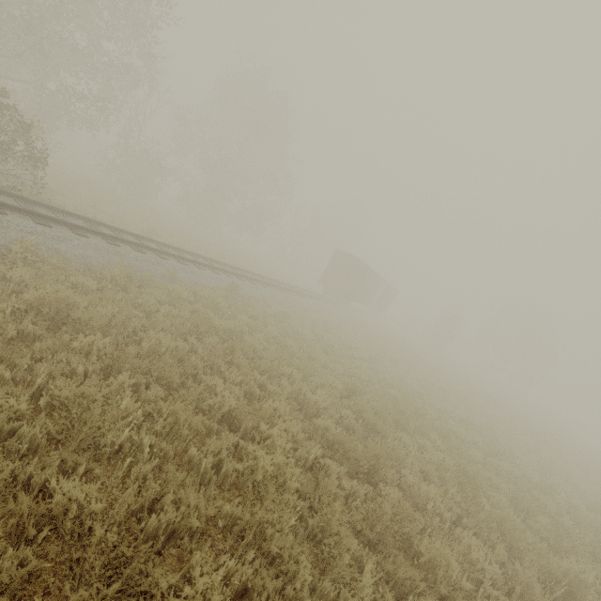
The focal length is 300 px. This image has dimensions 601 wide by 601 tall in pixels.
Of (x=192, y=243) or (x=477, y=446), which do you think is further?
(x=192, y=243)

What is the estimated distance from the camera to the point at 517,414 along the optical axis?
79.3ft

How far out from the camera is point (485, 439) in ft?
40.6

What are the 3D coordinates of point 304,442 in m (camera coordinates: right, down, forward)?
(0.08, 2.72, 5.75)

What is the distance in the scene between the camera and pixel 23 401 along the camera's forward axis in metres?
3.51

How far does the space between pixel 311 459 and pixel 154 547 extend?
9.97 feet

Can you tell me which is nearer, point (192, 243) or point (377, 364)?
point (377, 364)

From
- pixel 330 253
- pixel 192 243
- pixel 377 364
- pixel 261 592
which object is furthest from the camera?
pixel 330 253

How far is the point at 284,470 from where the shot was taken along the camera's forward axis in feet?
14.9

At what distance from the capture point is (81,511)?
9.33ft

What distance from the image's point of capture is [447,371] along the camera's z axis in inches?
1096

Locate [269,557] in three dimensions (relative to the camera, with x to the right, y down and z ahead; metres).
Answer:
(-0.38, 3.09, 3.62)

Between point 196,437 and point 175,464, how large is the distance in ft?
2.32

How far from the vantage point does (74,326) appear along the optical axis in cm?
566

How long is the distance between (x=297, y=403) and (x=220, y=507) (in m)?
3.57

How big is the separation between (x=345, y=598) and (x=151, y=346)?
508cm

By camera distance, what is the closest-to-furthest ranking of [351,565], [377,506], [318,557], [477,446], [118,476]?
[118,476], [318,557], [351,565], [377,506], [477,446]

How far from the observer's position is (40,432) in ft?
11.6

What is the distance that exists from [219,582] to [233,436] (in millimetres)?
2274

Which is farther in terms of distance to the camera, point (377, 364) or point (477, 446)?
point (377, 364)

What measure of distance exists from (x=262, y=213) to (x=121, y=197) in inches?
591
